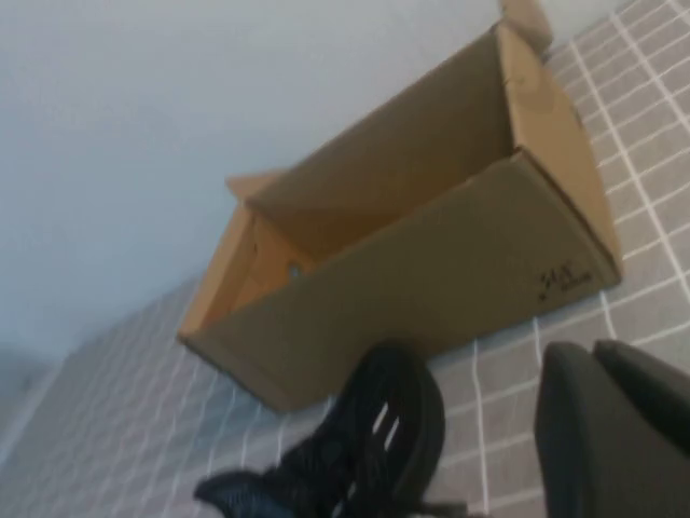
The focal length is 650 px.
Next: overall length of the box @ [449, 221]. Tell me briefly.
That's around 35.0 centimeters.
Camera-to-box @ [449, 221] range? Tell me briefly.
It's about 41.1 centimeters away.
